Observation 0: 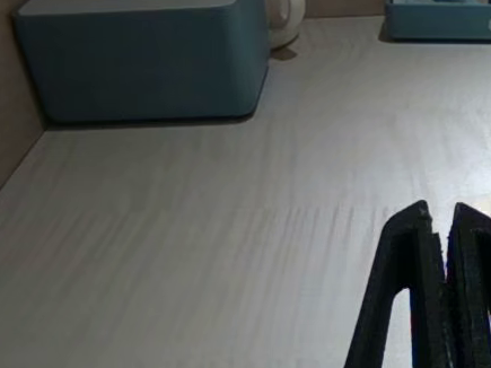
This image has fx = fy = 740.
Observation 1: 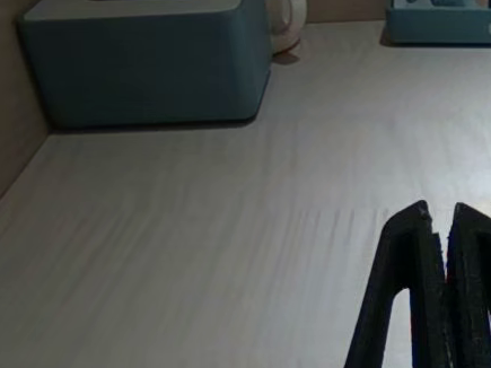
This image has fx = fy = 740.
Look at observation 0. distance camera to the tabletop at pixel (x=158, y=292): 42.3 centimeters.
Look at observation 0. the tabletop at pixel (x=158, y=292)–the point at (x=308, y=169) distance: 14.4 centimeters.
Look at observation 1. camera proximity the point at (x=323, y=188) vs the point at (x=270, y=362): The point at (x=270, y=362).
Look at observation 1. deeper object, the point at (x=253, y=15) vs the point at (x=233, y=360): The point at (x=253, y=15).
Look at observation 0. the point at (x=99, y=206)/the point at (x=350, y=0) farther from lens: The point at (x=350, y=0).
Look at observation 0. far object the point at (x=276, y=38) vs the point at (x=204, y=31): The point at (x=276, y=38).
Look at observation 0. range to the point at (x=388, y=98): 58.1 centimeters.
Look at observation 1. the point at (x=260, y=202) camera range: 48.8 centimeters.
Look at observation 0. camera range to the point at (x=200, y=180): 51.7 centimeters.
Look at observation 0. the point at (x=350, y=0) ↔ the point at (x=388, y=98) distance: 18.5 centimeters.
